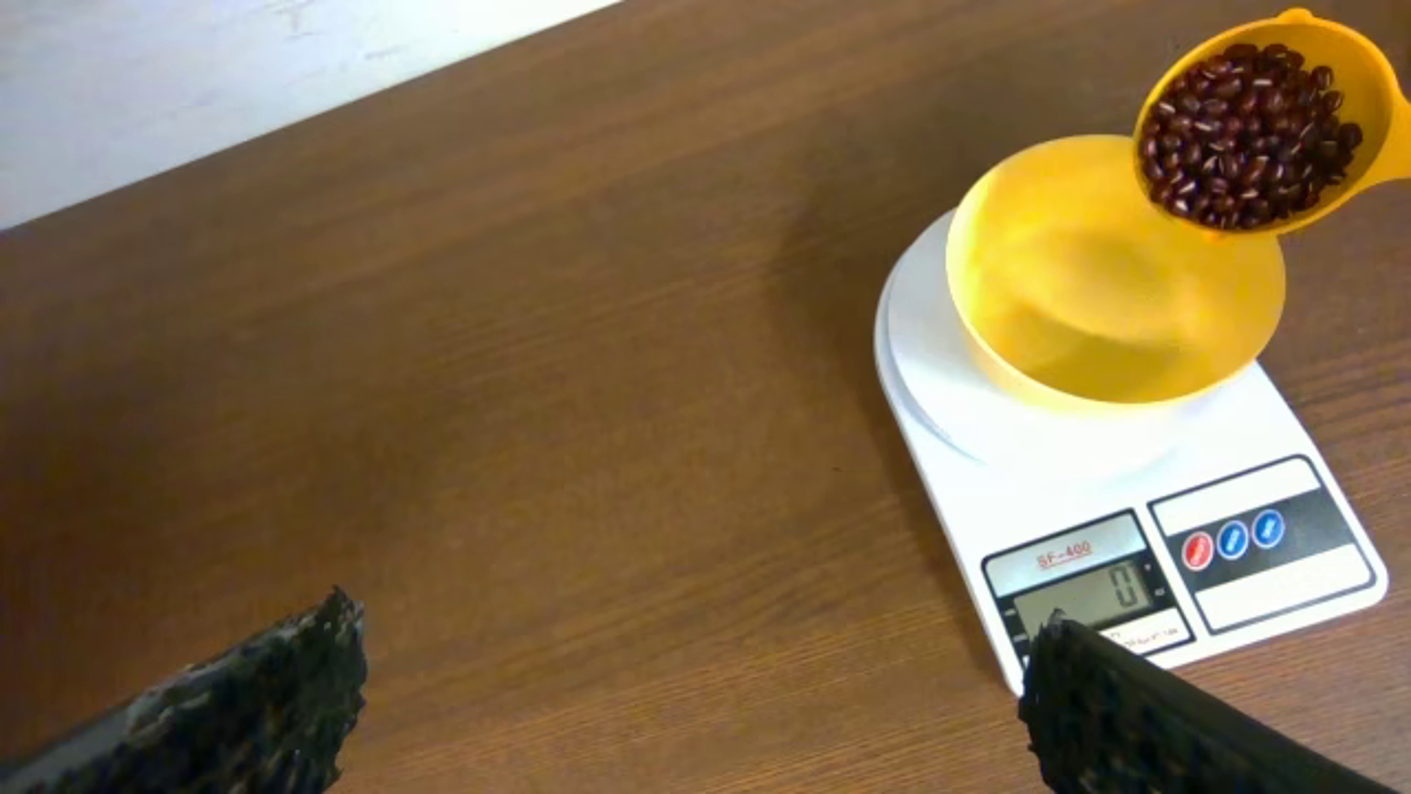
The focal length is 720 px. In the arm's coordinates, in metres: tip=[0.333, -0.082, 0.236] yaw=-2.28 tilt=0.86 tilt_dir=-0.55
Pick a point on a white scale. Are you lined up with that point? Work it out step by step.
White scale: pixel (1187, 539)
Where the gripper would land if it went straight down: (806, 682)
Offset right in the picture ≈ 0.159 m
Offset up in the picture ≈ 0.054 m
Picture right, in the arm's axes = (cos(yaw), sin(yaw)) = (cos(-2.28), sin(-2.28)) = (-0.651, -0.759)
Picture up, in the arm's axes = (-sin(yaw), cos(yaw)) = (0.759, -0.651)
Move = offset right × picture right + offset up × picture up = 0.159 × (-0.651, -0.759) + 0.054 × (0.759, -0.651) = (-0.063, -0.156) m
Goal = tip + move = (0.333, -0.082) + (-0.063, -0.156) = (0.270, -0.238) m
Length of the move = √((-0.063)² + (-0.156)²) = 0.168 m
Lined up (within 0.02 m)? 0.168 ≥ 0.02, so no
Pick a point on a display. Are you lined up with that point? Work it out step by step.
Display: pixel (1105, 594)
Where the gripper would land if it went straight down: (806, 682)
Offset right in the picture ≈ 0.124 m
Offset up in the picture ≈ 0.033 m
Picture right, in the arm's axes = (cos(yaw), sin(yaw)) = (cos(-2.28), sin(-2.28)) = (-0.651, -0.759)
Picture up, in the arm's axes = (-sin(yaw), cos(yaw)) = (0.759, -0.651)
Move = offset right × picture right + offset up × picture up = 0.124 × (-0.651, -0.759) + 0.033 × (0.759, -0.651) = (-0.056, -0.116) m
Goal = tip + move = (0.333, -0.082) + (-0.056, -0.116) = (0.277, -0.198) m
Length of the move = √((-0.056)² + (-0.116)²) = 0.129 m
Lined up (within 0.02 m)? 0.129 ≥ 0.02, so no
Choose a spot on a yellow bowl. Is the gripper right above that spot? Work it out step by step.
Yellow bowl: pixel (1118, 309)
Where the gripper would land if it went straight down: (806, 682)
Offset right in the picture ≈ 0.145 m
Offset up in the picture ≈ 0.149 m
Picture right, in the arm's axes = (cos(yaw), sin(yaw)) = (cos(-2.28), sin(-2.28)) = (-0.651, -0.759)
Picture up, in the arm's axes = (-sin(yaw), cos(yaw)) = (0.759, -0.651)
Move = offset right × picture right + offset up × picture up = 0.145 × (-0.651, -0.759) + 0.149 × (0.759, -0.651) = (0.019, -0.207) m
Goal = tip + move = (0.333, -0.082) + (0.019, -0.207) = (0.352, -0.289) m
Length of the move = √(0.019² + (-0.207)²) = 0.208 m
Lined up (within 0.02 m)? 0.208 ≥ 0.02, so no
